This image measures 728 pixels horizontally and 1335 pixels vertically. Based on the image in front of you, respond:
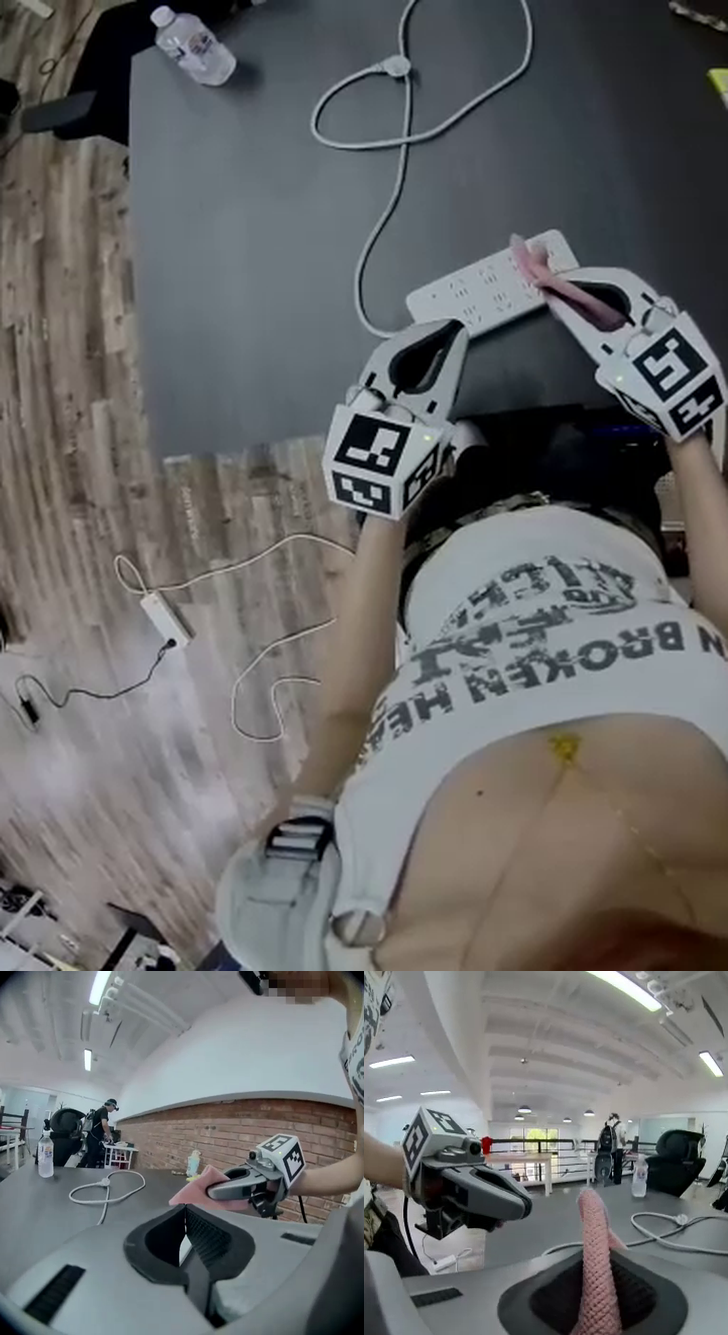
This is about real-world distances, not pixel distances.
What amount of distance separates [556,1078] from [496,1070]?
1942 millimetres

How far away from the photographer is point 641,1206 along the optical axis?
50.2cm

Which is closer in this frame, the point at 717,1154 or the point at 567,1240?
the point at 567,1240

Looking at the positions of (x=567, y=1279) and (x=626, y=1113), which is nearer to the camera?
(x=567, y=1279)

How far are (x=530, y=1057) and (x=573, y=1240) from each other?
15.310 feet

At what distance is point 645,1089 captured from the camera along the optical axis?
4.695 m

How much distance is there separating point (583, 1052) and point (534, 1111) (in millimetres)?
2845

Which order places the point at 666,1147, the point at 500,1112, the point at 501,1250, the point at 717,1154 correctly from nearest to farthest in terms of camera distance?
the point at 501,1250 → the point at 666,1147 → the point at 717,1154 → the point at 500,1112

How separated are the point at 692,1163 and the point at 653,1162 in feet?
0.820

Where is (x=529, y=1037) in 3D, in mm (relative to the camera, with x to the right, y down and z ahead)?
(-538, -2687, 3314)

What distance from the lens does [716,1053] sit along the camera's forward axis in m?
1.579

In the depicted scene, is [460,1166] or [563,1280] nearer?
[563,1280]

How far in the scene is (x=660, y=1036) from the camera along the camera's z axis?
93.78 inches

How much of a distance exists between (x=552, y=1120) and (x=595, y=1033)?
3.416 metres

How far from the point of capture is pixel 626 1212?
46.9cm

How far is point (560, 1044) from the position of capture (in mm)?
3415

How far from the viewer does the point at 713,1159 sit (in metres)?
2.746

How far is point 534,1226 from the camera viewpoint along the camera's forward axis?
444 millimetres

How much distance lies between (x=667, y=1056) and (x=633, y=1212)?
4.743m

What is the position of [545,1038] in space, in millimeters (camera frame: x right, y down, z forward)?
(-187, -2693, 3315)

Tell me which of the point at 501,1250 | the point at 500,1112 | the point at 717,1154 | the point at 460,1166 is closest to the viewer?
the point at 460,1166

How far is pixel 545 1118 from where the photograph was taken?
5962mm

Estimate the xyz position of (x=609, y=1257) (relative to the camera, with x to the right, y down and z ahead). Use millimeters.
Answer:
(34, 63, 72)
